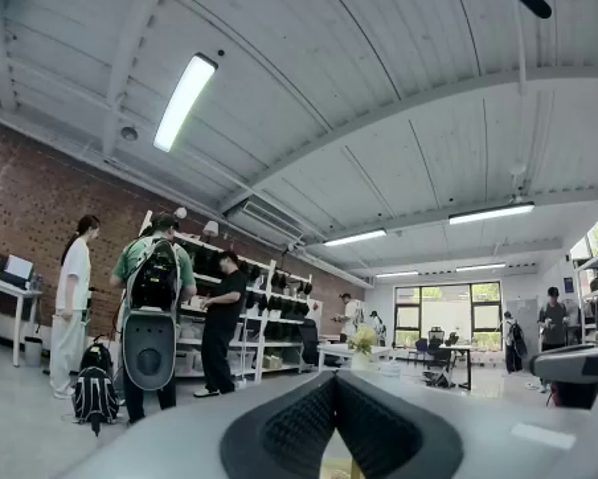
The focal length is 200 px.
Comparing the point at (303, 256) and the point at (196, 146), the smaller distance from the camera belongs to the point at (196, 146).
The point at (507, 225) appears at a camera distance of 2.50 m.
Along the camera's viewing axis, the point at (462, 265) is 3.93 m out.
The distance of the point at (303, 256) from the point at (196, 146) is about 3.06 m.
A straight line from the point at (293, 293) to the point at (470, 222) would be 3.56 m long.
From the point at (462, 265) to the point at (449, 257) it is 0.55 m.
